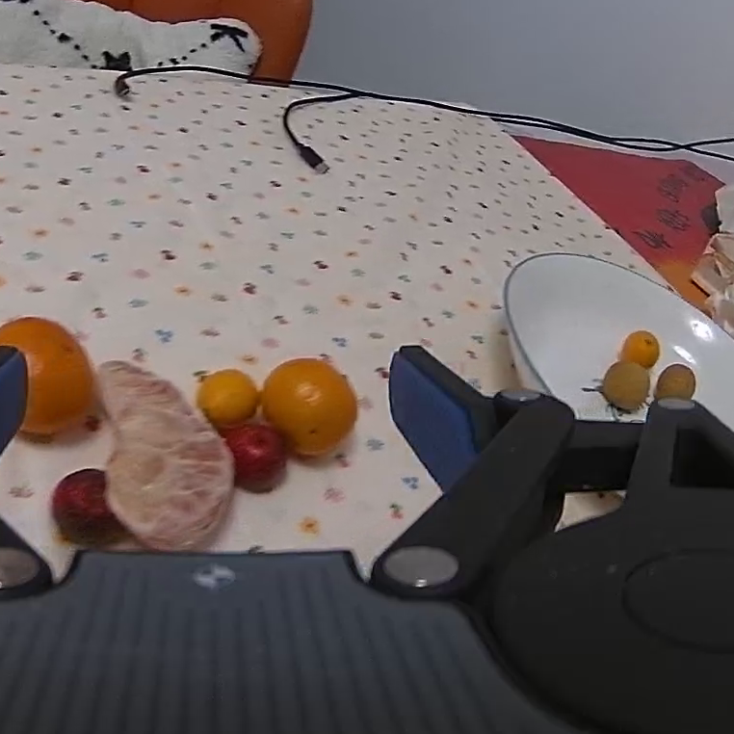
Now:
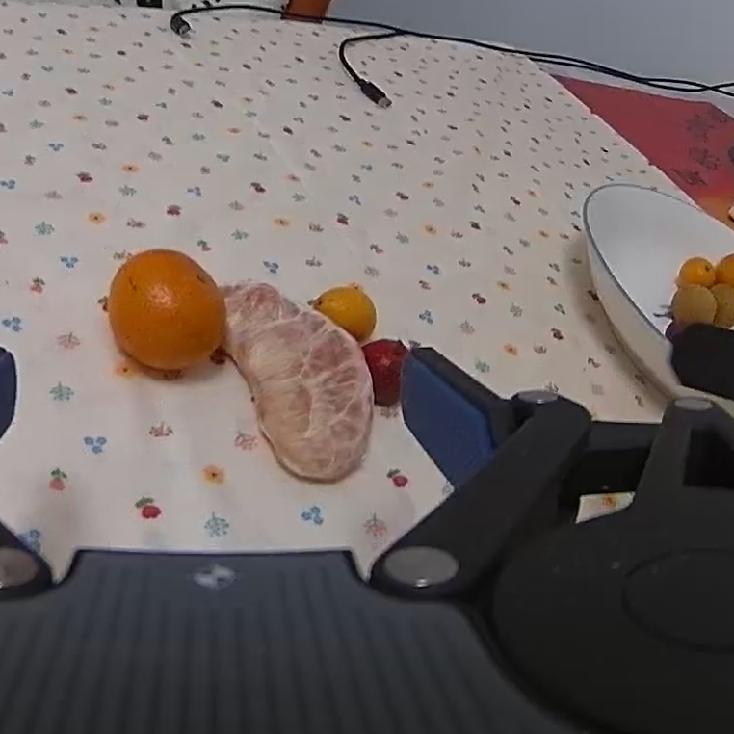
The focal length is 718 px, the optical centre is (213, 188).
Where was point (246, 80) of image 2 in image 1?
[179, 144]
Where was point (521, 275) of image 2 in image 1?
[438, 347]
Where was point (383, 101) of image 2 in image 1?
[321, 166]
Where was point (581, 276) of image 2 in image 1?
[504, 350]
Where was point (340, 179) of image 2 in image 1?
[256, 247]
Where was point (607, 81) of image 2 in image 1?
[575, 141]
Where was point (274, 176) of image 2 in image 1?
[186, 243]
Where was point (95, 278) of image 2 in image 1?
out of view
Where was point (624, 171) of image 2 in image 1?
[577, 236]
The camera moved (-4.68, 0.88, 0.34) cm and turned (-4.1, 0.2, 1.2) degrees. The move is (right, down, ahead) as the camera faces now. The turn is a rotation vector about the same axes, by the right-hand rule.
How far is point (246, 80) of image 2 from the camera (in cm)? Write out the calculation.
Same point in image 1: (179, 144)
Lens distortion: small
Corrected for the turn = (179, 144) rotated by (4.1, -0.2, -1.2) degrees = (175, 93)
Shift in x = 175 - 246 = -71 px
Pixels from centre = 175 - 213 = -38 px
Depth = (focal length * move right - pixels from centre * move ahead) / shift = (718 * (-4.68) - (-38) * 0.34) / (-71) = (-3360.24 - (-12.92)) / (-71) = -3347.32 / (-71) = 47.1 cm
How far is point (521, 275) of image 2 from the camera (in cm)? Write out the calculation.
Same point in image 1: (438, 347)
Lens distortion: too large to triangulate
Depth ≈ 35.5 cm
